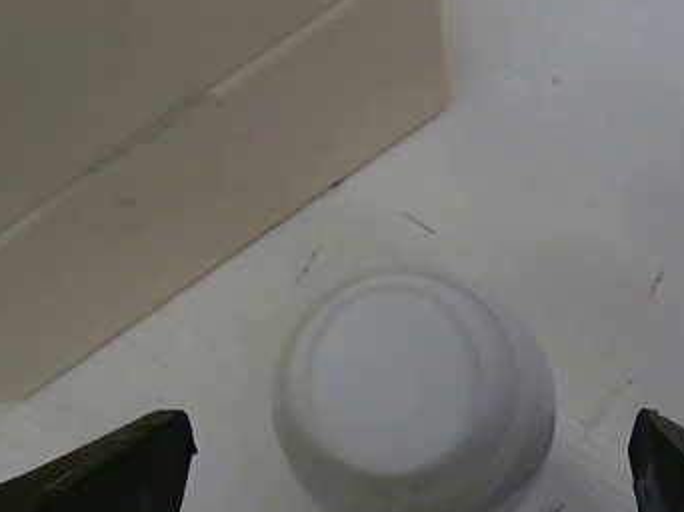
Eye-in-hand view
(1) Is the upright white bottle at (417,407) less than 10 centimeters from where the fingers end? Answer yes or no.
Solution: Yes
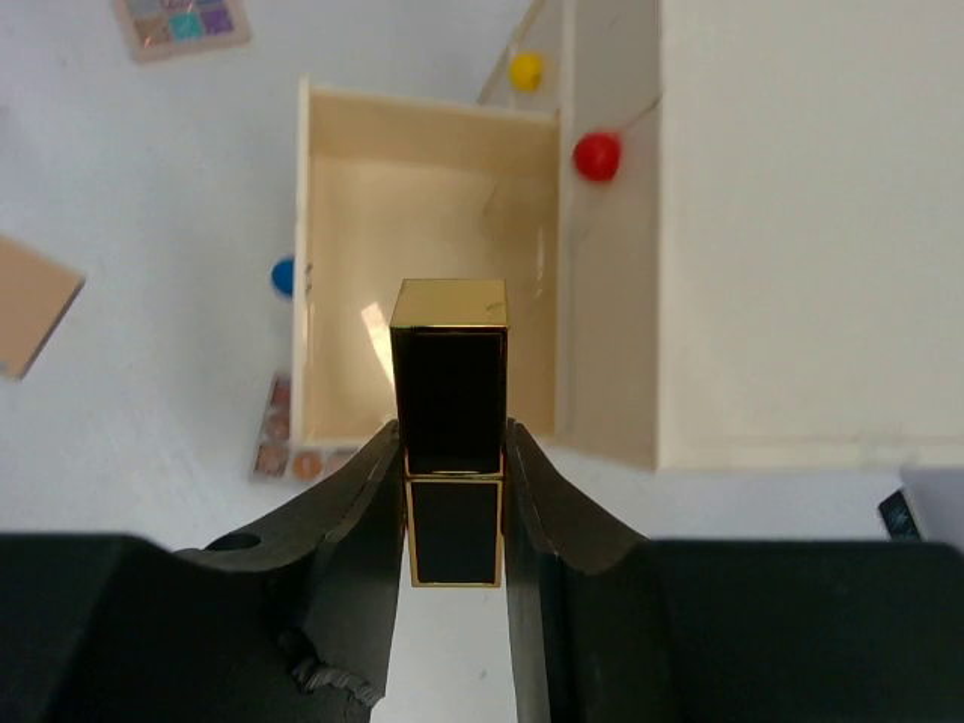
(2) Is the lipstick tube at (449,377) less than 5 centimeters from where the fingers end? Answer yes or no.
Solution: Yes
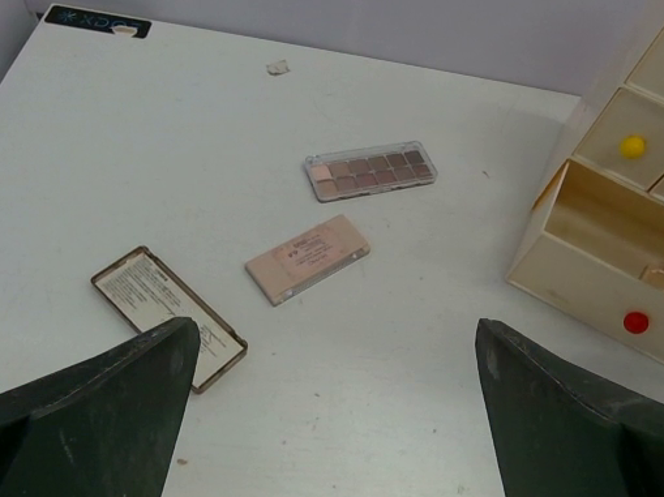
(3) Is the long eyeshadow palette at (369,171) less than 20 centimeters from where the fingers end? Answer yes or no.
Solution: No
